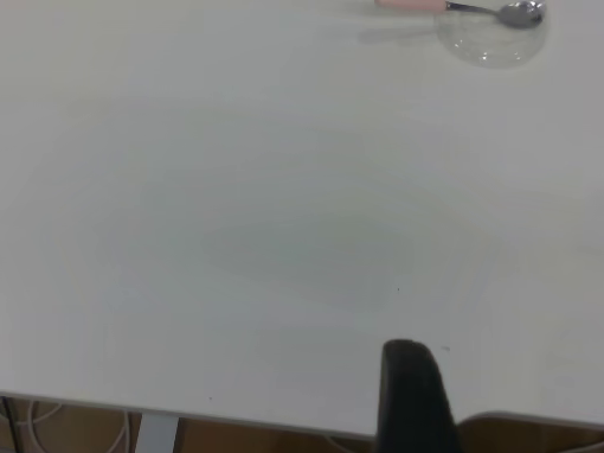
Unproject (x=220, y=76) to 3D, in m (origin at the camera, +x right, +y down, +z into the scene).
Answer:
(-0.062, -0.116, 0.558)

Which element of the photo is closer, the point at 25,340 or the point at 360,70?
the point at 25,340

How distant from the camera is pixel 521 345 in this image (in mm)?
480

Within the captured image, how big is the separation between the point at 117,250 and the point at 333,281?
148 mm

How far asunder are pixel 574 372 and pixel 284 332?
0.188m

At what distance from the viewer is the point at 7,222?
496mm

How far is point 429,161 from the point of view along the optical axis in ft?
1.757

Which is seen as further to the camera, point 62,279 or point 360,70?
point 360,70

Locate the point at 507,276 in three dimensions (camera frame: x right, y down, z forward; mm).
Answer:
(140, 34, 500)

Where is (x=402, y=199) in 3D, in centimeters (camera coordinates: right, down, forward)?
(7.2, -1.9, 52.0)

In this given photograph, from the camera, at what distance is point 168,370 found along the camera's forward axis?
460 millimetres

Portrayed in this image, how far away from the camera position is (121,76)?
0.553 metres

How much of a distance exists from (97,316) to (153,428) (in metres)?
0.757

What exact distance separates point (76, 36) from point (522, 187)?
358 millimetres

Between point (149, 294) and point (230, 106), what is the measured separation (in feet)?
0.522

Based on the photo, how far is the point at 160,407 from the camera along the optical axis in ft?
1.481

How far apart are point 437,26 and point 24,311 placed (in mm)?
379

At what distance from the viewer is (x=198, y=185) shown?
517 millimetres

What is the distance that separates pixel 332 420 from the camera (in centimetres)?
45.3

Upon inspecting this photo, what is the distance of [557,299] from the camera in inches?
19.46
